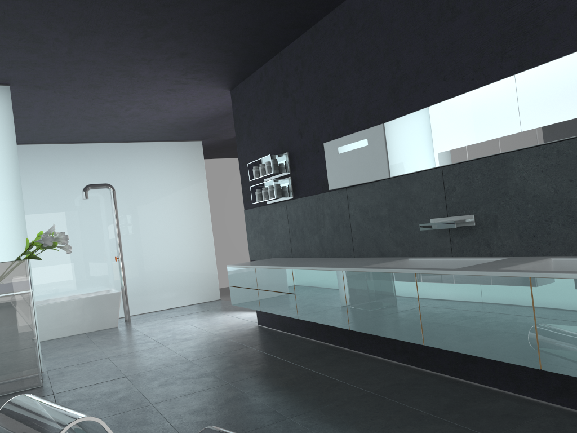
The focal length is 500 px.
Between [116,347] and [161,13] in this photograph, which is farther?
[116,347]

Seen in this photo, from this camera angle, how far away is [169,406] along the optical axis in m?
4.59

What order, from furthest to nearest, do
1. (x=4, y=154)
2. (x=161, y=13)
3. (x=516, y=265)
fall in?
1. (x=4, y=154)
2. (x=161, y=13)
3. (x=516, y=265)

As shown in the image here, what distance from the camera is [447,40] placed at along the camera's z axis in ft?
13.5

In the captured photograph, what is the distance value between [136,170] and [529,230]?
9090 mm

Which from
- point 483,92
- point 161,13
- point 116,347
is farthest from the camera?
point 116,347

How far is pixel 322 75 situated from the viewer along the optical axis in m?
5.73

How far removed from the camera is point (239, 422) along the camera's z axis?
157 inches

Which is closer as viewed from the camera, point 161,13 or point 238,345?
point 161,13

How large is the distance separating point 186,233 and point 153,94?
4.38 metres

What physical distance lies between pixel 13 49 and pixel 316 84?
3.38 metres

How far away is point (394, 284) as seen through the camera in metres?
3.88

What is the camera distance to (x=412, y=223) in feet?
15.3

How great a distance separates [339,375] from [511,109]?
9.41 ft

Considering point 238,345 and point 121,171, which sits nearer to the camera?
point 238,345

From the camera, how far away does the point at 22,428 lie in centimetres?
203

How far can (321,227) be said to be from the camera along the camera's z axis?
19.8ft

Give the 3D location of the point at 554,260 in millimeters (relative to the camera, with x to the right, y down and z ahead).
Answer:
(1801, 222, 3380)

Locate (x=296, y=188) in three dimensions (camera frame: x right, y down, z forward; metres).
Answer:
(0.11, -0.51, 6.51)

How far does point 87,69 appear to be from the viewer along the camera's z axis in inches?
248

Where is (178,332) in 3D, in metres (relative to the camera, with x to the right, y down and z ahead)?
(-1.80, 1.73, 8.18)

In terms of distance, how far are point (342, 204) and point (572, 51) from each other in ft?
9.28

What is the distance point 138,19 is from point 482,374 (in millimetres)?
4684
